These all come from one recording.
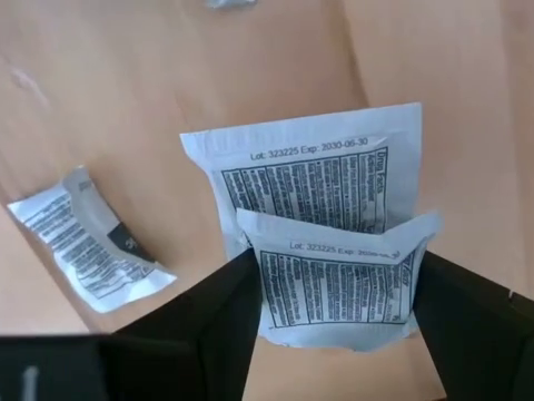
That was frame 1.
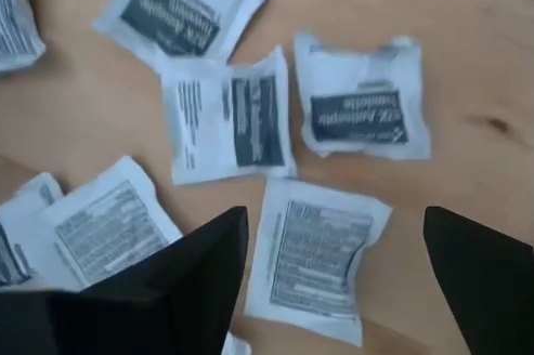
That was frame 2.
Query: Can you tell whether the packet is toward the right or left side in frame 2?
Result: right
